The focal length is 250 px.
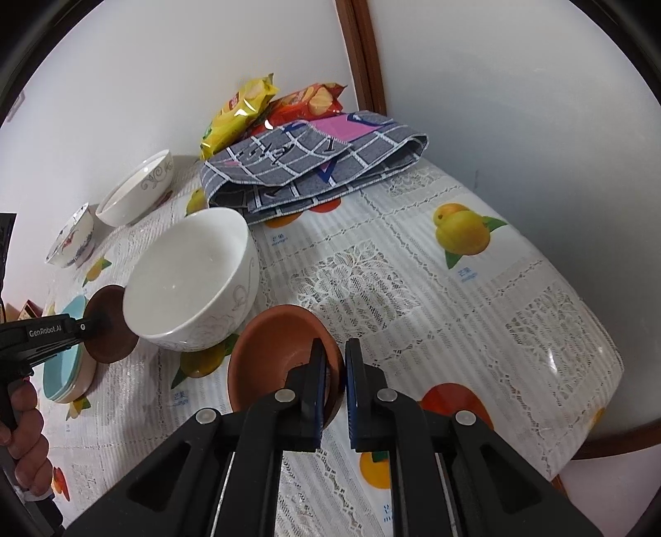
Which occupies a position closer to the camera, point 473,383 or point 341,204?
point 473,383

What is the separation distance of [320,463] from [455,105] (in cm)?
48.5

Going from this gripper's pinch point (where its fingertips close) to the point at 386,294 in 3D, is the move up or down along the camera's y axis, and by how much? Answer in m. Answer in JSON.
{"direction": "up", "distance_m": 0.027}

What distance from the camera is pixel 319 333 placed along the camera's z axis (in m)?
0.110

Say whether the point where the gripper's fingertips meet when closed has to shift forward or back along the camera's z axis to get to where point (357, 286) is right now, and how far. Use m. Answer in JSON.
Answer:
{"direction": "forward", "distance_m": 0.064}

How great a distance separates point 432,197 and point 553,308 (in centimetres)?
16.0

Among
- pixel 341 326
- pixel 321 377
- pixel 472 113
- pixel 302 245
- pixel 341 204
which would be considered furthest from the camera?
pixel 472 113

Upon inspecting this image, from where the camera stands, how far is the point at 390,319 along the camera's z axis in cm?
17.2

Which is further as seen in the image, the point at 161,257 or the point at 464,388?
the point at 161,257

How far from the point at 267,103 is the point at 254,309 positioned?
35.4 cm

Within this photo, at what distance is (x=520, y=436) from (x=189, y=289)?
286 millimetres

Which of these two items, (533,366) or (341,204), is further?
(341,204)

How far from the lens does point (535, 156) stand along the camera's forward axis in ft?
0.747

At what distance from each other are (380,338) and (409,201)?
0.481 feet

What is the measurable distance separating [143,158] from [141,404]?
1.732ft

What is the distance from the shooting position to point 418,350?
155mm

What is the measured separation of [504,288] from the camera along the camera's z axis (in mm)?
165

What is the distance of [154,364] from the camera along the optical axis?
0.597 ft

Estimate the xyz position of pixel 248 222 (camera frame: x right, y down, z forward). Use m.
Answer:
(-0.087, -0.059, 0.240)

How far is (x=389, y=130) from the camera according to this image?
0.827ft

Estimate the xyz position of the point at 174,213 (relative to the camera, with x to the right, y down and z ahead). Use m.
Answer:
(-0.249, -0.105, 0.327)

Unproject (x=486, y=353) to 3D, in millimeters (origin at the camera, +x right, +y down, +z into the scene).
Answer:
(100, 48, 143)

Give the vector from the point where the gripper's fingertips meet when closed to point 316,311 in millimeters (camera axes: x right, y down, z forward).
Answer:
(-16, -14, 57)

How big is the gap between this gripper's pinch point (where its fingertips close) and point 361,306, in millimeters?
58

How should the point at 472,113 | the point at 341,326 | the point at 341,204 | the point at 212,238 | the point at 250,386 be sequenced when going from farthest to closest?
1. the point at 472,113
2. the point at 341,204
3. the point at 212,238
4. the point at 341,326
5. the point at 250,386

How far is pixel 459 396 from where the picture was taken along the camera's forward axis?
132 millimetres

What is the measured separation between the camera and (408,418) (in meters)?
0.063
